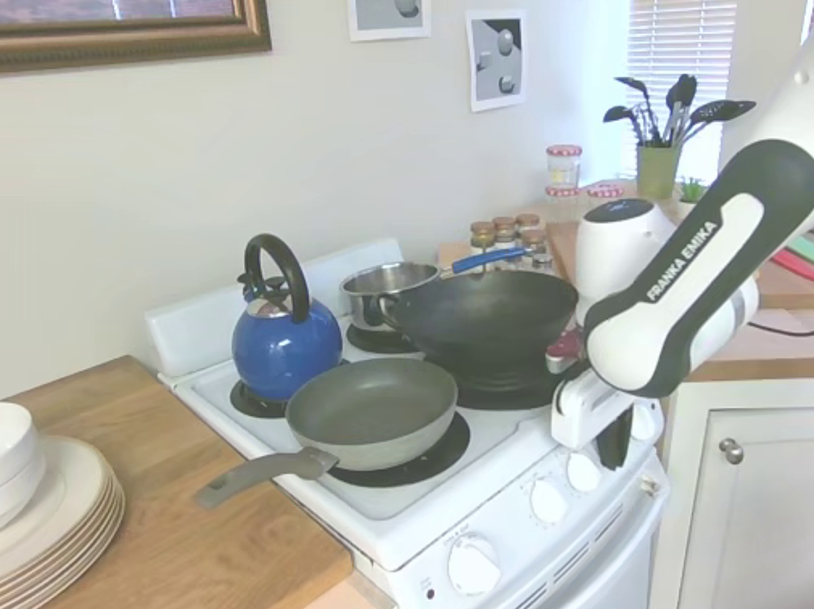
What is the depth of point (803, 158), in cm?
40.8
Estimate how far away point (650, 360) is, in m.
0.522
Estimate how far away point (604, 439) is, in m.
0.771
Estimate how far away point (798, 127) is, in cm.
41.3
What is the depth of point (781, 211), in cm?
41.9
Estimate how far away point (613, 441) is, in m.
0.758
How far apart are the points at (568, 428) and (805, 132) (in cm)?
37.9
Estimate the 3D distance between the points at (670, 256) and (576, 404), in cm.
23.4
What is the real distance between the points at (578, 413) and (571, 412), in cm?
0.7
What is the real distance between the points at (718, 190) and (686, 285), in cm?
7.6
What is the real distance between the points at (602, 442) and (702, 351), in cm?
27.7
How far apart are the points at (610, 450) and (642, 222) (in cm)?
31.3
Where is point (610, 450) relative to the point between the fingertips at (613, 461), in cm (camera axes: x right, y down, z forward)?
-1.3, -2.1, -2.6
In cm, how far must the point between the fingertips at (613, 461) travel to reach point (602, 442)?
4.3
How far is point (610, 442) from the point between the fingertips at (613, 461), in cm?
5.2
